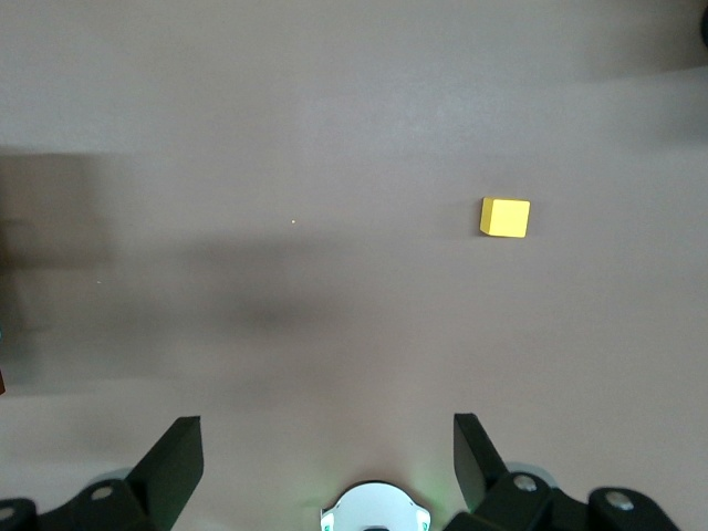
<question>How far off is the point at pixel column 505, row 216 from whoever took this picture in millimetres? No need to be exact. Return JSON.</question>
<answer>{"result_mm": 574}</answer>
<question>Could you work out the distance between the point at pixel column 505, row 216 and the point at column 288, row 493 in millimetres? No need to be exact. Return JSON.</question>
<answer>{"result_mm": 582}</answer>
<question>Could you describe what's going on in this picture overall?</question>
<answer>The camera looks at a plain grey surface with soft shadows and a small yellow block resting on it. Two black gripper fingers reach in from the bottom corners, with a rounded white object between them at the bottom edge. Small parts of other objects peek in at the left edge and the top right corner.</answer>
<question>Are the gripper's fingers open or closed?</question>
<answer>Open</answer>
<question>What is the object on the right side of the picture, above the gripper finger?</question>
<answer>A yellow block</answer>
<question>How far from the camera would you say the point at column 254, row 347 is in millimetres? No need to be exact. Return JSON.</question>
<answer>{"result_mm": 672}</answer>
